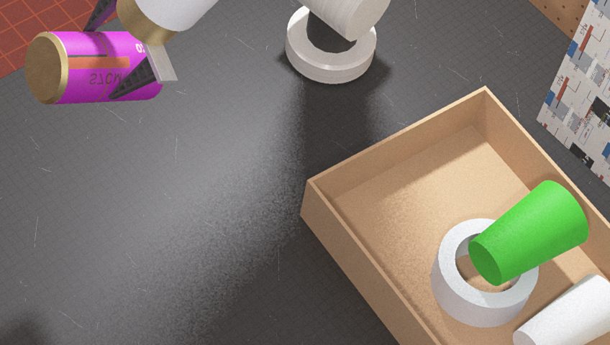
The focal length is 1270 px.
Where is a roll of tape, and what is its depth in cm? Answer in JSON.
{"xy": [467, 297], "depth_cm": 137.4}
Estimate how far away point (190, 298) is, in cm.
139.3
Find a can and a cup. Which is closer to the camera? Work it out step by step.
Can: pixel (83, 67), depth ≈ 113.8 cm
Cup: pixel (529, 234), depth ≈ 134.9 cm
Compare the depths: 113.8 < 134.9
Closer: can
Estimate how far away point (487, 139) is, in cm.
154.6
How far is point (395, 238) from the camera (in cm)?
146.1
